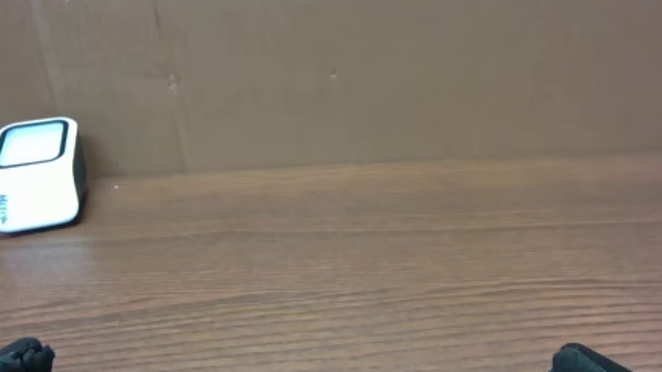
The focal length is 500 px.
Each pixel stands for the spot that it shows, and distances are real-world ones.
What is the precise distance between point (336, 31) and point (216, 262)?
295mm

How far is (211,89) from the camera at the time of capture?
59.9cm

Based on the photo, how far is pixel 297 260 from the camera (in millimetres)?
452

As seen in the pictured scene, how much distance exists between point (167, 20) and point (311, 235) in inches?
11.85

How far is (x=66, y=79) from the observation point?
588 mm

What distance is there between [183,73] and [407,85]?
267 mm

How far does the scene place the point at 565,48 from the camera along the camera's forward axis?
0.59 meters

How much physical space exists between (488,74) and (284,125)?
0.25 metres

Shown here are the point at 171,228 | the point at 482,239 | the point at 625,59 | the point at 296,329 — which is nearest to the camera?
the point at 296,329

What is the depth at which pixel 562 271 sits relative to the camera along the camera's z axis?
422mm

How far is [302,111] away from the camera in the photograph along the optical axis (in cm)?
61.3

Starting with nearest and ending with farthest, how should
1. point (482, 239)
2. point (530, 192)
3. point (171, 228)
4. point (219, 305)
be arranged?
point (219, 305) < point (482, 239) < point (171, 228) < point (530, 192)

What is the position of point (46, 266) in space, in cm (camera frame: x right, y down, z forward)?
(-26.7, 7.6, 45.6)

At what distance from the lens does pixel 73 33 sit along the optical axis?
0.56 metres

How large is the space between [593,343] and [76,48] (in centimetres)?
59.5

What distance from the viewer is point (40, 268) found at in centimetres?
45.4

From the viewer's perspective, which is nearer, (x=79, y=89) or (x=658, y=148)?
(x=79, y=89)

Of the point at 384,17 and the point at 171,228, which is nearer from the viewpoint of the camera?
the point at 171,228

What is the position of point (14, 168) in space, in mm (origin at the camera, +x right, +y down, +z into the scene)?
(-326, -18, 498)

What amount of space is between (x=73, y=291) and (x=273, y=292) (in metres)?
0.17

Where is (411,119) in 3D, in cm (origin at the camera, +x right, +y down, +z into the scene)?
(9.9, -8.3, 62.0)

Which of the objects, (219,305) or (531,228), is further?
(531,228)

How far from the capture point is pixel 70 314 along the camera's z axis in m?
0.39
